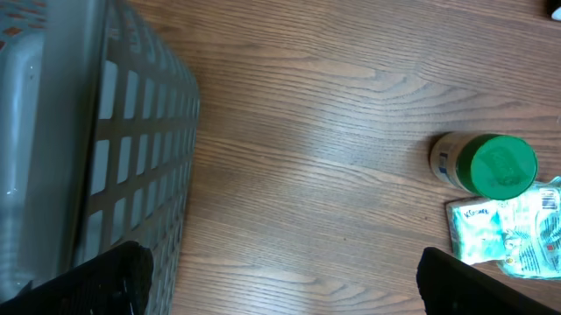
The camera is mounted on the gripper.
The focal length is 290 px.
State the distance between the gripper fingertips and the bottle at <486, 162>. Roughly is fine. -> The bottle at <486, 162> lies roughly 0.27 meters from the fingertips.
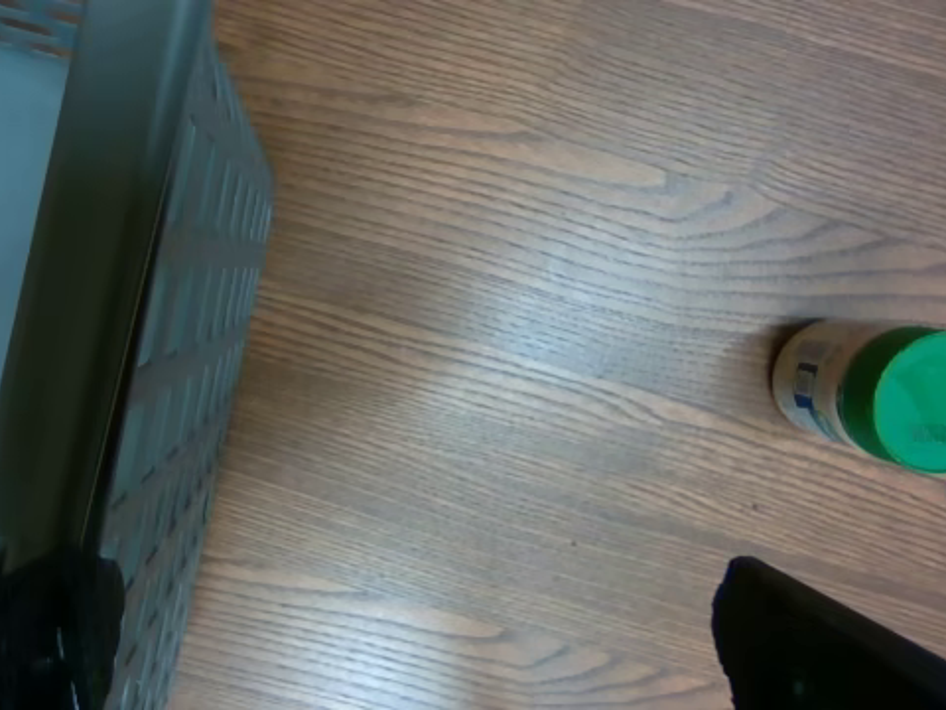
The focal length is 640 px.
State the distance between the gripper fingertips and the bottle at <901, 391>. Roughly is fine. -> The bottle at <901, 391> lies roughly 0.29 meters from the fingertips.
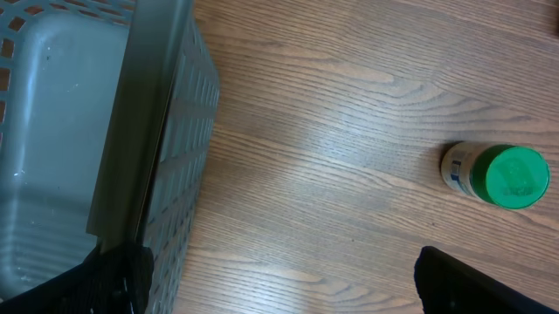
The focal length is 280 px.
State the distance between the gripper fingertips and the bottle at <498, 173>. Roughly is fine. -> The bottle at <498, 173> lies roughly 0.29 meters from the fingertips.
